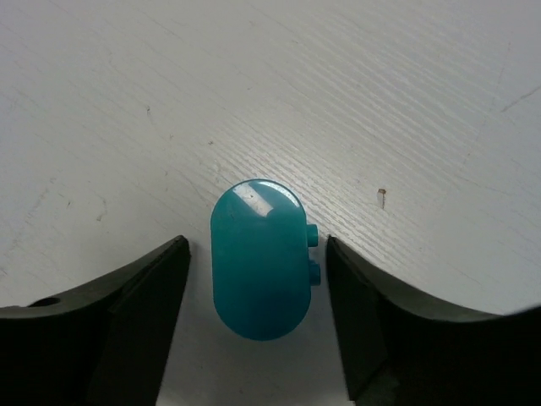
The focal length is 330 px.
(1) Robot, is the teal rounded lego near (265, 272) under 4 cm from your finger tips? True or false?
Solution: True
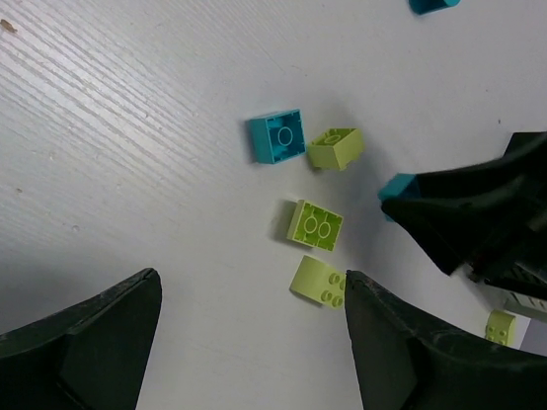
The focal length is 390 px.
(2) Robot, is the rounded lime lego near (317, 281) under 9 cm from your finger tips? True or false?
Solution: False
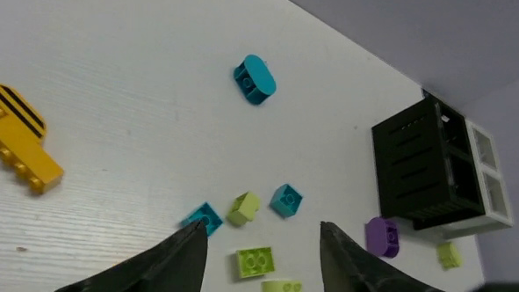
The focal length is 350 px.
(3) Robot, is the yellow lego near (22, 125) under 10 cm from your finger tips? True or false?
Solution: False
